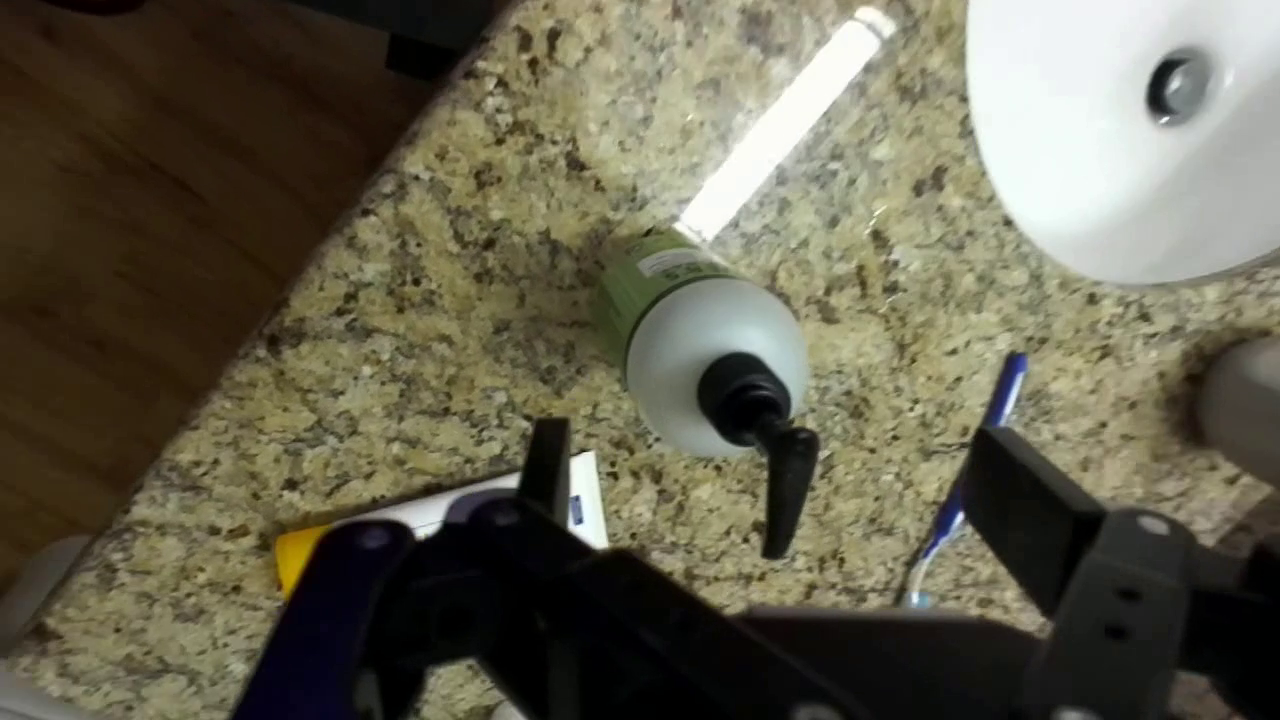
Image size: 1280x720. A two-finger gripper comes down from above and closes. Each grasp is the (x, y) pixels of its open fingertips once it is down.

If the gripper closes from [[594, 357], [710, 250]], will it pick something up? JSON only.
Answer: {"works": false, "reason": "misses"}

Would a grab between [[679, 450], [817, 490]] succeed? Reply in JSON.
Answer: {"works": true}

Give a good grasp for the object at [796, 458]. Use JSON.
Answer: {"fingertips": [[689, 473], [816, 360]]}

